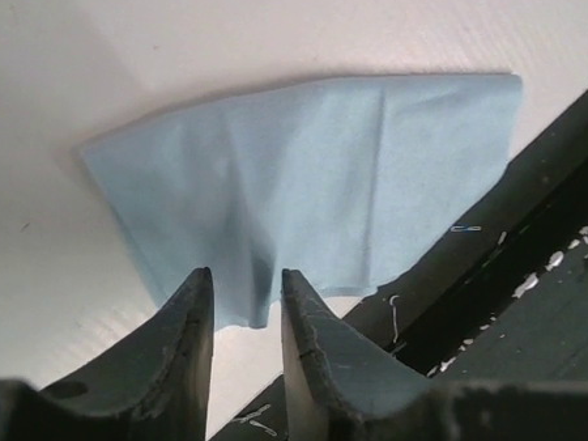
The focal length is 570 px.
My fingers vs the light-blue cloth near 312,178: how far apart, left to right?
20 millimeters right.

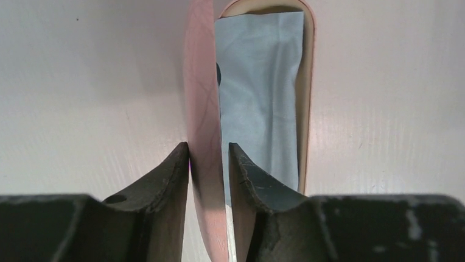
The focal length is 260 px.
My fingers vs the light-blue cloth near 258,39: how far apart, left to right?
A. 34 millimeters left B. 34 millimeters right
B. 34 millimeters right

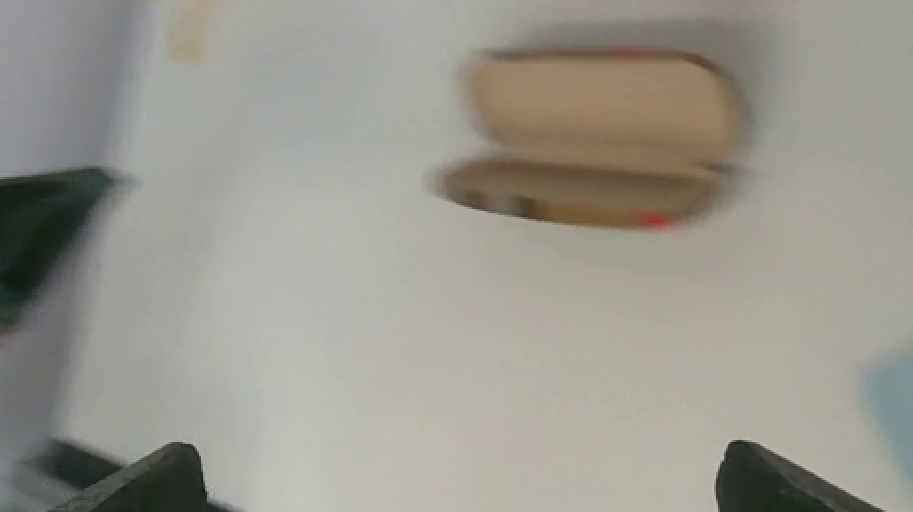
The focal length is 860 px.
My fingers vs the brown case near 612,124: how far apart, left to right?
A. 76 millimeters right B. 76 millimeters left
A. 76 millimeters right

